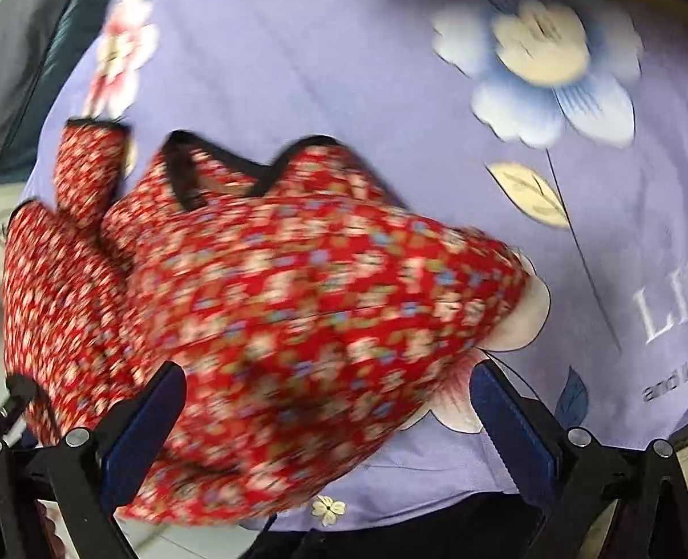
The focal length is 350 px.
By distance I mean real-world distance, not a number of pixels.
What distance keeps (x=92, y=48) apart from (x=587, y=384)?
640 mm

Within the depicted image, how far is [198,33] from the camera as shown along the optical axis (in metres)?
0.240

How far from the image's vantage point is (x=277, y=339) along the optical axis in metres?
0.147

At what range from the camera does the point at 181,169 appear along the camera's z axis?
0.249m

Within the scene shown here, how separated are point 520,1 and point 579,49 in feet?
0.159

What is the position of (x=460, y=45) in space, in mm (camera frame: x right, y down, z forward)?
(75, -144, 175)

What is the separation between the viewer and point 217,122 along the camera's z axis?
254 millimetres

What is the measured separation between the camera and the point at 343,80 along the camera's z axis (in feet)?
0.686

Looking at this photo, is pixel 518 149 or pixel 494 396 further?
pixel 518 149

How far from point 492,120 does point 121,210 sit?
31.7cm

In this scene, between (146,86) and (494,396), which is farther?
(146,86)

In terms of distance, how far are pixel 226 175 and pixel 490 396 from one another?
0.763 ft

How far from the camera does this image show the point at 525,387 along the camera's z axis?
8.24 inches

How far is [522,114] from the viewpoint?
173 millimetres

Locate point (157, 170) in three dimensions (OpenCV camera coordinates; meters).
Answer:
(-0.153, -0.089, 0.252)

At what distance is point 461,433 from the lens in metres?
0.231

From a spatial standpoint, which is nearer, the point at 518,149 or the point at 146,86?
the point at 518,149
